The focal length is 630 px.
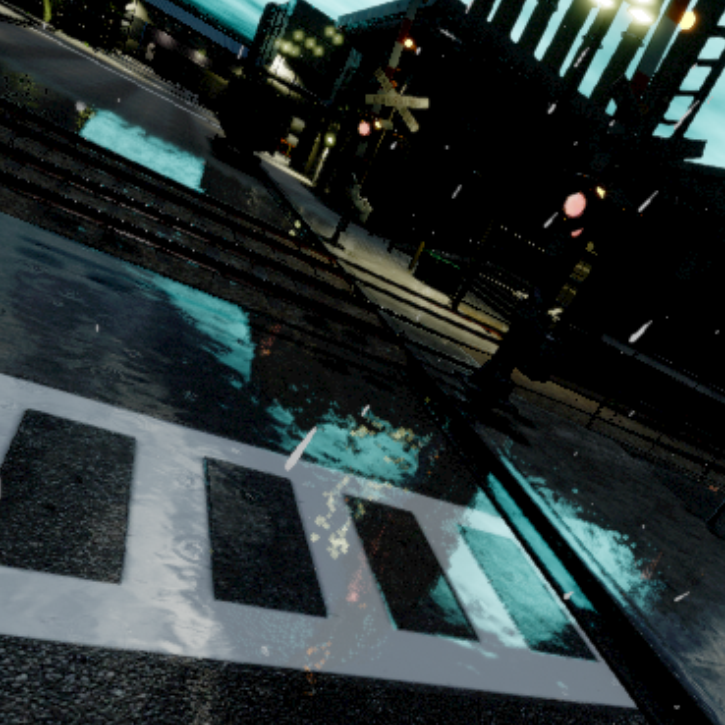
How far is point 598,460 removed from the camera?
11400mm

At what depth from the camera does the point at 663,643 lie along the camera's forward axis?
5.60 meters

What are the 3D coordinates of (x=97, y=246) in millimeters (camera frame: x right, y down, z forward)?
(-3873, -1611, 10019)

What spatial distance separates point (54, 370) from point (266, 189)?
2508cm

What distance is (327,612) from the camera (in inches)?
173

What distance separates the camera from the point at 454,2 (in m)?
30.9

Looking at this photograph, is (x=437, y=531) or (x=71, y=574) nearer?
(x=71, y=574)

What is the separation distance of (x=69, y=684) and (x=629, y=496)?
30.6ft

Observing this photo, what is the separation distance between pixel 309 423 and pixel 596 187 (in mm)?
5213

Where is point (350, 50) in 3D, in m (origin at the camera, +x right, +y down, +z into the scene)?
(-0.53, -21.42, 48.45)

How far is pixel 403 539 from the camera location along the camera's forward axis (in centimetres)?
589

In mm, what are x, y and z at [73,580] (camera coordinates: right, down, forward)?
(-1693, 1305, 3688)

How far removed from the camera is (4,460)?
4.47 m

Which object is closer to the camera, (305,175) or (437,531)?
(437,531)

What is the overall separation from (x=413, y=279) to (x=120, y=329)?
16.7 m

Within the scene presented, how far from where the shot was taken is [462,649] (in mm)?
4646

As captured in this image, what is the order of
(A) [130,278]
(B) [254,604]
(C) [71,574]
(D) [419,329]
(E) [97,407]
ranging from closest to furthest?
1. (C) [71,574]
2. (B) [254,604]
3. (E) [97,407]
4. (A) [130,278]
5. (D) [419,329]

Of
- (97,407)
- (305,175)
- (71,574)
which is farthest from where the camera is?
(305,175)

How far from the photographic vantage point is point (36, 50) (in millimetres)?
37170

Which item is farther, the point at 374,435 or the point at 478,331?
the point at 478,331

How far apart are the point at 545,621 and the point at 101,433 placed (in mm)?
4318

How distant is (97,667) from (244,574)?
4.33 ft

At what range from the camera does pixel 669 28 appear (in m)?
8.65
